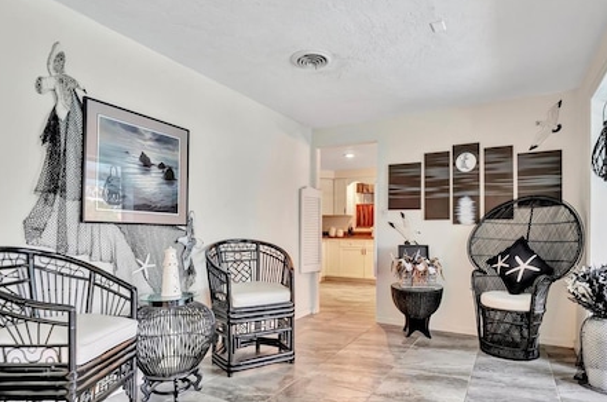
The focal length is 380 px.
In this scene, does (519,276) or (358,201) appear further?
(358,201)

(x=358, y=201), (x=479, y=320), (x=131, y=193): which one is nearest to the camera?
(x=131, y=193)

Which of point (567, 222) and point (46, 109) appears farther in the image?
point (567, 222)

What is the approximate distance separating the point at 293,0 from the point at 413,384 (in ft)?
8.31

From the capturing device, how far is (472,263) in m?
3.70

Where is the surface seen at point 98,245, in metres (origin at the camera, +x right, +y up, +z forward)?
(-1.32, -0.30, 2.49)

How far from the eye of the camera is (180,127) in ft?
10.2

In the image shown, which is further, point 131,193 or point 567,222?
point 567,222

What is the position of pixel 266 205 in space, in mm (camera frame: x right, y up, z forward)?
(-385, -62, 4055)

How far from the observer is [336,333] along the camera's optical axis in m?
3.88

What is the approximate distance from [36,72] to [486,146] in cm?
372

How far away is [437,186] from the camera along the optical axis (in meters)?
4.11

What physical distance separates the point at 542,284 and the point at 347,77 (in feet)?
7.58

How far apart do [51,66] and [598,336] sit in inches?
147

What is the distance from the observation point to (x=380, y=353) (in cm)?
323

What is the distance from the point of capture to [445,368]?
284 cm

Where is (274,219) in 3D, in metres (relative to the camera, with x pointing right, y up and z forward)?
(-0.31, -0.21, 4.16)

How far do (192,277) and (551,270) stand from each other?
9.94 ft

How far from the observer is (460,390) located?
2.43 metres

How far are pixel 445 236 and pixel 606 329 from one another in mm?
1770

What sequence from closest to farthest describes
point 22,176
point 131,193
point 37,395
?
1. point 37,395
2. point 22,176
3. point 131,193

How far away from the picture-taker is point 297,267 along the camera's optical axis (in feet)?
14.7

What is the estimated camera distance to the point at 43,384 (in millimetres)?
1505
